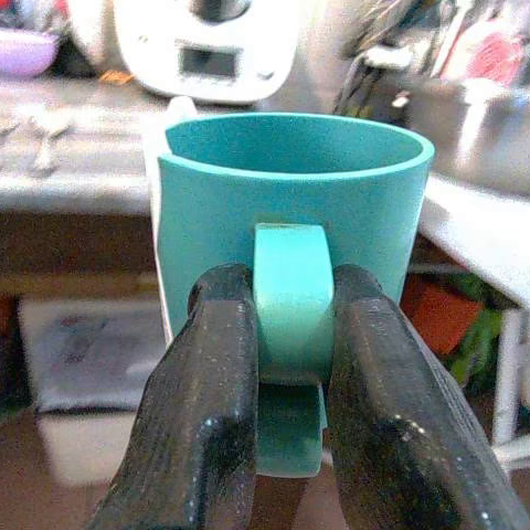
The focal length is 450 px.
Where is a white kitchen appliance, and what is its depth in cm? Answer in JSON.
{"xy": [205, 50], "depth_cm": 72.1}
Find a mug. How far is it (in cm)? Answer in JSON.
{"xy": [288, 195], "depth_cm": 9.3}
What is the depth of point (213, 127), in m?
0.15
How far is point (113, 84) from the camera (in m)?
0.79
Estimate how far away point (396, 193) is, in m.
0.10
